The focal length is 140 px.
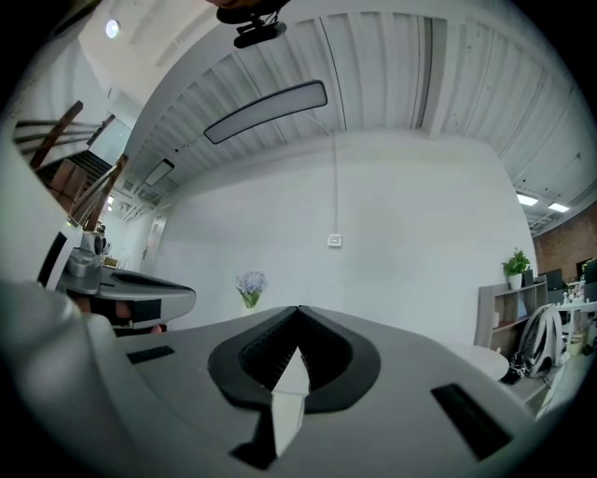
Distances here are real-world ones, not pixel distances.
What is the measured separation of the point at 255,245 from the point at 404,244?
1132 millimetres

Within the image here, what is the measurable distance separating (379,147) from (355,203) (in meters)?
0.70

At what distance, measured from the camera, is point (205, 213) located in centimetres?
162.5

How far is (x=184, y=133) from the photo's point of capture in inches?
51.78

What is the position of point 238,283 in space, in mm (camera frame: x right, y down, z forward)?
(-236, 176, 507)

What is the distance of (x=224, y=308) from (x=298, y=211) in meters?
1.07

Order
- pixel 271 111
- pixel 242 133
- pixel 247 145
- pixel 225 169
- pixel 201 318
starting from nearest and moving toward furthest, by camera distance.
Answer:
pixel 271 111
pixel 201 318
pixel 242 133
pixel 247 145
pixel 225 169

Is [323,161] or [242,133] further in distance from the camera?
[242,133]

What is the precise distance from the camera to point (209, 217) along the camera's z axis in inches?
61.38

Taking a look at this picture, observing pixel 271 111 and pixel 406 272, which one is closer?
pixel 406 272

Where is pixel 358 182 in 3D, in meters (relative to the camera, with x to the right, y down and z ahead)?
(0.481, -0.449, 1.042)

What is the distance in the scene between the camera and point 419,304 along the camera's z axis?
0.64 meters

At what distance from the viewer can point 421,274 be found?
69.4 cm

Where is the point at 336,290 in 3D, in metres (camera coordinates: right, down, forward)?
(0.238, 0.338, 0.851)

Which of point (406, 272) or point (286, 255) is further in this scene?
point (286, 255)

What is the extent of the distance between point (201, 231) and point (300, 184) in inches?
52.68

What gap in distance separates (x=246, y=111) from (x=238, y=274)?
4.522 ft

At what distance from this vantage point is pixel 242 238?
1.25 metres

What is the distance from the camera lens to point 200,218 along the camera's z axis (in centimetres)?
163.9

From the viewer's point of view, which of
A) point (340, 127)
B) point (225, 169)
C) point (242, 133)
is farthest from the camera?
point (225, 169)

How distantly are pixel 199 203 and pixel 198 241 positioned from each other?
0.67m

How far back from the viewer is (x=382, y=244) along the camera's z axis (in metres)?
0.84

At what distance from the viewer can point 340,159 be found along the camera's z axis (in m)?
1.18
